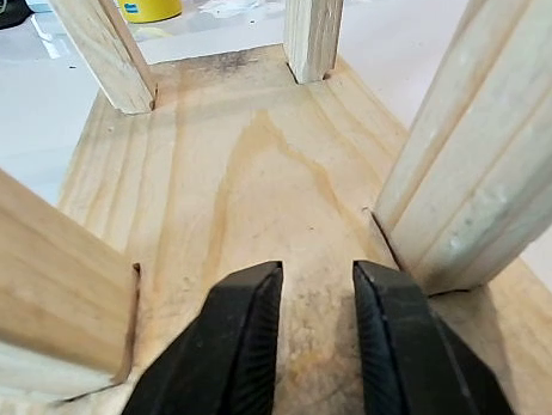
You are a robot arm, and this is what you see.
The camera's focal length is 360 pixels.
From where this photo was taken, how far away is the point at x=196, y=187? Use centimetres.
15.6 cm

From where this photo was taken, how far away is the point at x=370, y=199? Use centimetres.
13.4 cm

From where this photo was taken, how far away is the point at x=214, y=179? Use centimetres.
15.8 cm

